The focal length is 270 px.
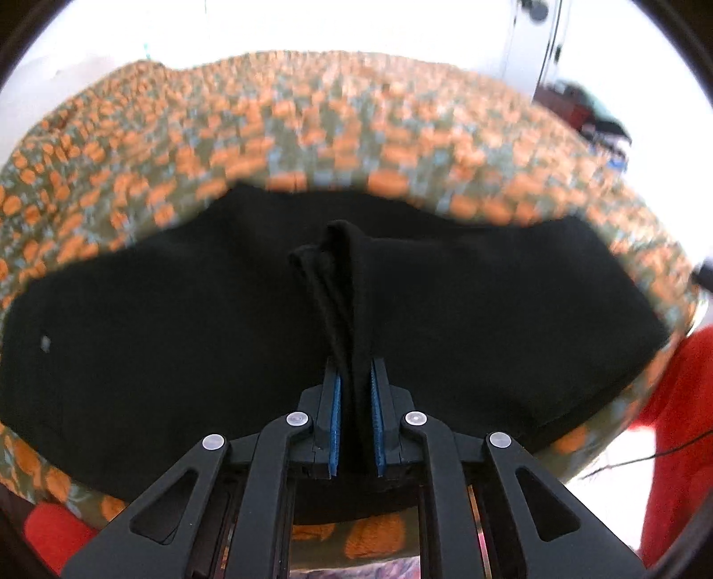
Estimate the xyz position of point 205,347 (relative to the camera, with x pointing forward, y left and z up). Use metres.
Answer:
(0.135, 0.082, -0.029)

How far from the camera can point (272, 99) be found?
422mm

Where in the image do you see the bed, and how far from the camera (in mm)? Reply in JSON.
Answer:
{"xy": [312, 147], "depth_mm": 299}

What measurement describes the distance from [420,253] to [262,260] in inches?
3.84

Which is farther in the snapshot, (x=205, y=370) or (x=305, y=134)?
(x=305, y=134)

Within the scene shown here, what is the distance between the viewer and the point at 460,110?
42.1cm

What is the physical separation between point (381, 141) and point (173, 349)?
1.068 ft

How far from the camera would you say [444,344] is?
0.138 meters

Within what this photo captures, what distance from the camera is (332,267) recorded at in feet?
0.502

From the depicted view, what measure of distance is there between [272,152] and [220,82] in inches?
25.57

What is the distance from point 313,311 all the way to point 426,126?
368 mm

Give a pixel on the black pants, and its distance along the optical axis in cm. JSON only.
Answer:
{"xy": [178, 356], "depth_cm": 13.1}

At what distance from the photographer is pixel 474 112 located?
1.407 ft

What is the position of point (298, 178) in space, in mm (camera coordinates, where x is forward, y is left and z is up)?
(252, 54, 115)

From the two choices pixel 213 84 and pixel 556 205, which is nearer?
pixel 556 205

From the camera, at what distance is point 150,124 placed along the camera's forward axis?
1.312ft

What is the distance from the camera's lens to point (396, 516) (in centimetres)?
10.5

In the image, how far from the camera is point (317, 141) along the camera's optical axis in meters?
0.311

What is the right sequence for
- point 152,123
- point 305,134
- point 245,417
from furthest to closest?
point 152,123 > point 305,134 > point 245,417
